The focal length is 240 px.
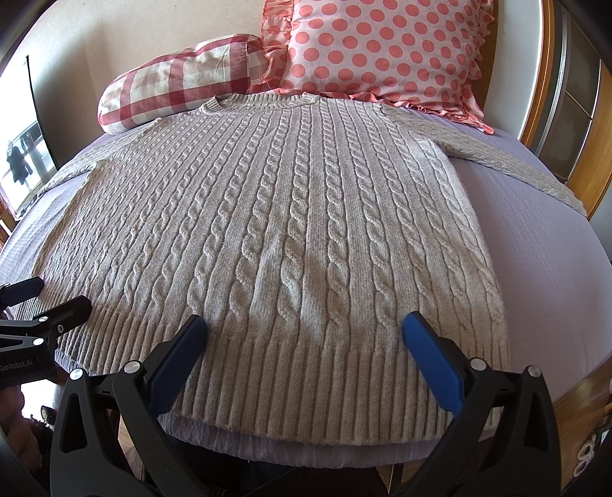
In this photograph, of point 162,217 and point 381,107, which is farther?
point 381,107

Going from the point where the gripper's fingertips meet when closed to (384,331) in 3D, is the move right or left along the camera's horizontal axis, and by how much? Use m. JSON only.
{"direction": "right", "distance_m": 0.038}

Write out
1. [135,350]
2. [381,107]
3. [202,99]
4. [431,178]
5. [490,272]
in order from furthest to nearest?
[202,99]
[381,107]
[431,178]
[490,272]
[135,350]

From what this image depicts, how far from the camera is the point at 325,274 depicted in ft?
0.420

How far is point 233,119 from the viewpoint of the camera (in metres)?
0.305

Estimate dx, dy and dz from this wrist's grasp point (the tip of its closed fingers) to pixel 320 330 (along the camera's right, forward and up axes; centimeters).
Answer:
(0.6, -2.1, -0.2)

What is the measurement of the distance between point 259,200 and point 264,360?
0.373 ft

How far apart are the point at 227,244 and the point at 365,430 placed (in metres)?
0.128

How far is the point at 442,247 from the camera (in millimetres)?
139

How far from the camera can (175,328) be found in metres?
0.106

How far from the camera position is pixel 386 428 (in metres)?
0.076

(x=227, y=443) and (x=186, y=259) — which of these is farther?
(x=186, y=259)

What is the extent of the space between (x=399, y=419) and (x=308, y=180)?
0.576ft

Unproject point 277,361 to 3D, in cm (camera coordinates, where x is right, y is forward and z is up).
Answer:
(-1.3, 9.8, -5.1)

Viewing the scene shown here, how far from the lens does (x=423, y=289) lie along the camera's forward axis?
0.391ft

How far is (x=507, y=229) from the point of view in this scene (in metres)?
0.161

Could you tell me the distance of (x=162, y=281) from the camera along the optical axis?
0.409ft

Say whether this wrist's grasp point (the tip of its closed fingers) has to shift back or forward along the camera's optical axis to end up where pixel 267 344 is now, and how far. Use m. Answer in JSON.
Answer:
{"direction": "back", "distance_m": 0.026}

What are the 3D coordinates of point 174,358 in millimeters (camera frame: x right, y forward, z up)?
(-50, 73, -42)

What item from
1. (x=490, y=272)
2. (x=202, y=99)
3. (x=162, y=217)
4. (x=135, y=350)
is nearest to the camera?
(x=135, y=350)

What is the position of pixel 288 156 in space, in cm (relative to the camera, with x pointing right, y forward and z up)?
(-1.7, 21.4, 8.9)

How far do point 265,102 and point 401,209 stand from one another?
1.105 feet

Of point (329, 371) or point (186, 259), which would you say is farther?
point (186, 259)

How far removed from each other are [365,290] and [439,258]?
57 mm

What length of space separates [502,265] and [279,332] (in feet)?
0.559

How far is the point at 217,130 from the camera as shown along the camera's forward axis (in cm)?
27.6

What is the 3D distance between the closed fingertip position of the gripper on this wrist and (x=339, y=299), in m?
0.022
